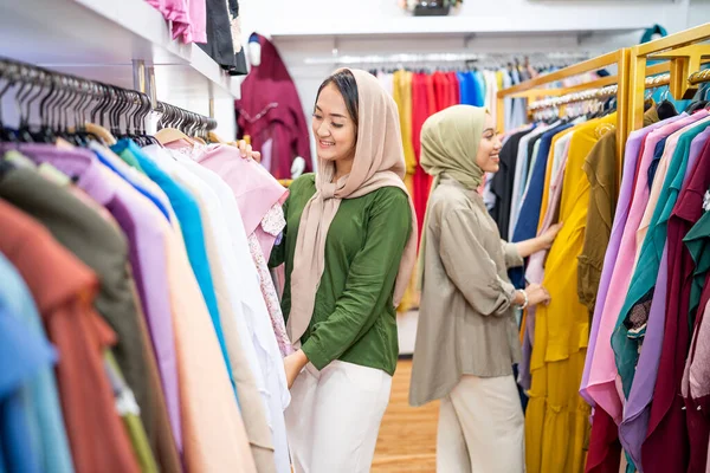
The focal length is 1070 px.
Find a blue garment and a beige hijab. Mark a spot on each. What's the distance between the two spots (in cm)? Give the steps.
Blue garment: at (189, 234), depth ≈ 226.7 cm
Beige hijab: at (353, 186), depth ≈ 320.9 cm
Difference across the image ≈ 37.6 cm
Depth difference = 320.9 - 226.7 = 94.2 cm
Straight-line distance = √(difference across the image² + depth difference²) = √(37.6² + 94.2²) = 101.4 cm
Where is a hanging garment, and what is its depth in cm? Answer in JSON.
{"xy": [620, 283], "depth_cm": 315.2}
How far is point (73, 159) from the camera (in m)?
2.020
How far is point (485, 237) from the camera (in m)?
3.761
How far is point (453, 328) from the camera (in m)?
3.754
